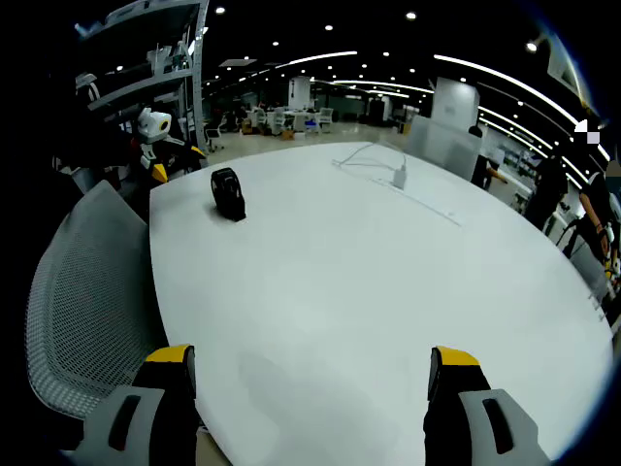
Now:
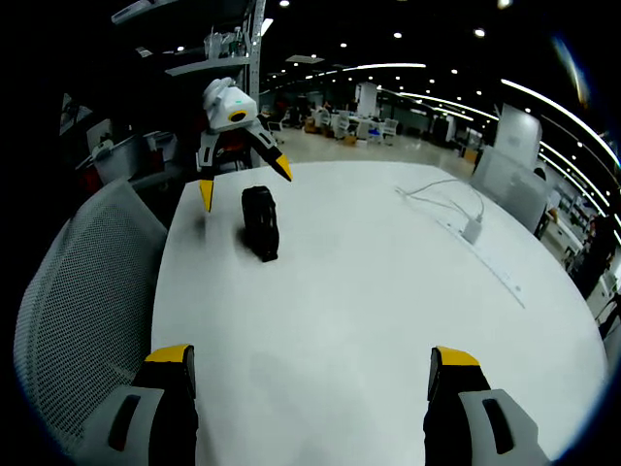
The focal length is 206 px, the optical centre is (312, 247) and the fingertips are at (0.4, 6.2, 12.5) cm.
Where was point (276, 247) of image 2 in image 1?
[243, 210]
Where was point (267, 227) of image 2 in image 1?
[234, 197]
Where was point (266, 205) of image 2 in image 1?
[232, 179]
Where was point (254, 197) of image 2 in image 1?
[222, 175]
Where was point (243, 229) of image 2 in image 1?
[213, 205]
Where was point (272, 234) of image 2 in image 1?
[239, 201]
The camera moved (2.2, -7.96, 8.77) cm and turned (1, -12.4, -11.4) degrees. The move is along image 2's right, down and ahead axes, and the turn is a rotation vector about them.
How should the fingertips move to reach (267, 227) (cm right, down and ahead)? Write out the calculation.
In image 1: (234, 197)
Lens distortion: too large to triangulate
Estimated depth: about 28.7 cm
Right of the camera: about -6.4 cm
Down from the camera: about -2.9 cm
Offset = (right, down, depth) - fingertips = (-6.4, -2.9, 28.7) - (0.4, 6.2, 12.5) = (-6.8, -9.1, 16.2) cm
If I closed now, would that point be between the fingertips? no
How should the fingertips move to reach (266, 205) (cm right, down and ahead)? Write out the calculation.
In image 1: (232, 179)
Lens distortion: too large to triangulate
Estimated depth: about 28.5 cm
Right of the camera: about -6.6 cm
Down from the camera: about -6.1 cm
Offset = (right, down, depth) - fingertips = (-6.6, -6.1, 28.5) - (0.4, 6.2, 12.5) = (-7.0, -12.3, 16.0) cm
If I closed now, would that point be between the fingertips? no
